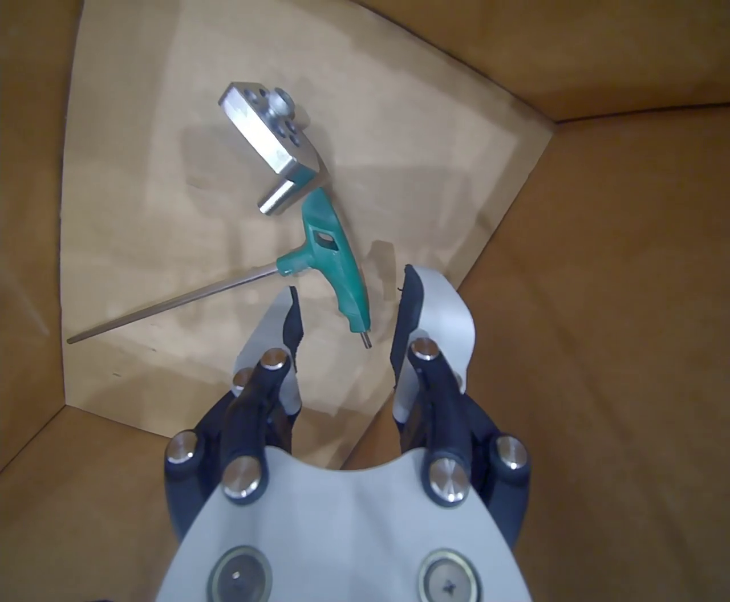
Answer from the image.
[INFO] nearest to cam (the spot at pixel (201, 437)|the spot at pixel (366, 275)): The spot at pixel (201, 437).
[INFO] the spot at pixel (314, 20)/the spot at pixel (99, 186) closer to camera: The spot at pixel (314, 20).
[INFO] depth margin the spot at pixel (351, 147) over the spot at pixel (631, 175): 3.6 cm.
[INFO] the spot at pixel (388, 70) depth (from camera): 11.1 cm.
